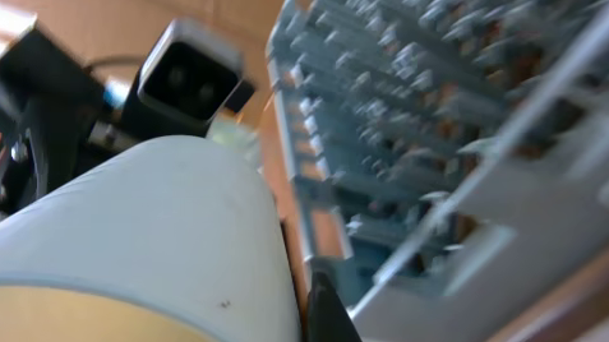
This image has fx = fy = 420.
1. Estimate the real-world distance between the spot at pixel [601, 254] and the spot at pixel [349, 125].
about 29.2 cm
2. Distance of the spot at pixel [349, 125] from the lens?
about 47.8 cm
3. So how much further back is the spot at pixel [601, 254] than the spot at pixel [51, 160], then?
about 6.0 cm
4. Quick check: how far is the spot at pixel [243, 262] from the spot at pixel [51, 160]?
about 11.7 cm
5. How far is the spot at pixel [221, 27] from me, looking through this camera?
about 78.2 cm
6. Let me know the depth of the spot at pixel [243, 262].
about 9.0 cm
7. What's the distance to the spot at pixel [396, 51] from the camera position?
about 44.1 cm
